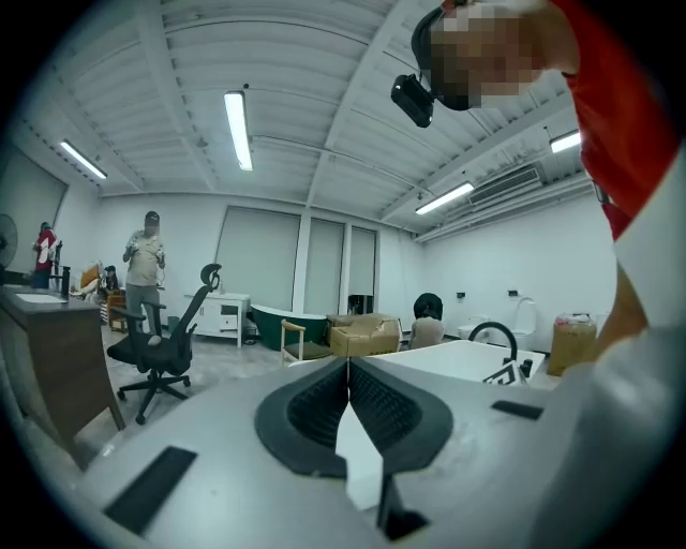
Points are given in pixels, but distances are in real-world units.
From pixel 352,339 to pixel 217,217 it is 338 centimeters.
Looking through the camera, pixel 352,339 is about 188 centimeters away.
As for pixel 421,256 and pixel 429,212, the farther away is pixel 421,256.
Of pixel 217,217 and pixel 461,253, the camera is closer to pixel 217,217.
